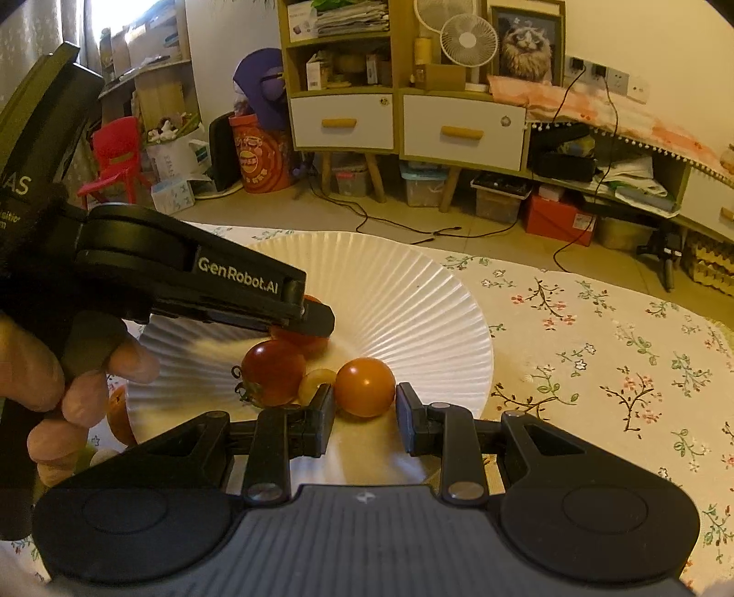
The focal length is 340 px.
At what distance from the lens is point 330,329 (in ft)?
0.60

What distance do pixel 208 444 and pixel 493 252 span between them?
0.95 meters

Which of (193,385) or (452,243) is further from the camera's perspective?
(452,243)

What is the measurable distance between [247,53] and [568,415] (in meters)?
1.70

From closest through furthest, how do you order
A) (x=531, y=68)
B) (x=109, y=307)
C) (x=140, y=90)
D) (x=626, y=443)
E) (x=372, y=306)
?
1. (x=109, y=307)
2. (x=626, y=443)
3. (x=372, y=306)
4. (x=531, y=68)
5. (x=140, y=90)

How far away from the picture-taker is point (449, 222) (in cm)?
104.1

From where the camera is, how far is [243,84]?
1008 millimetres

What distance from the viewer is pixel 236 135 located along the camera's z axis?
1.18 meters

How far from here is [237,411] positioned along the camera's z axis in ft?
0.59

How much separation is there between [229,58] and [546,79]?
1.36 metres

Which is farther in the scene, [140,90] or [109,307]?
[140,90]

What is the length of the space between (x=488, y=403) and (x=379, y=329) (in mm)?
84

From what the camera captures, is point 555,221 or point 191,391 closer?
point 191,391

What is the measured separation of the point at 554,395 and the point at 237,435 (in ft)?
0.59

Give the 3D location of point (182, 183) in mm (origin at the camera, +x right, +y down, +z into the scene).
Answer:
(-796, -565, 1265)

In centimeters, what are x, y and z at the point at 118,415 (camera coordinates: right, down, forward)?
(-14.7, 6.1, 15.8)

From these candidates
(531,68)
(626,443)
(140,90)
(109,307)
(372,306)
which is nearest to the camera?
(109,307)

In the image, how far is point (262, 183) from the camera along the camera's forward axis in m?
1.30

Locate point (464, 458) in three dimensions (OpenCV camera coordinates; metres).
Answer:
(0.022, 0.032, 0.068)

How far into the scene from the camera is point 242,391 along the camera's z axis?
7.66 inches

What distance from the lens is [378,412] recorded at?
0.475 feet

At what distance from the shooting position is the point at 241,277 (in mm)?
116

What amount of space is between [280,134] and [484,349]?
1.32m
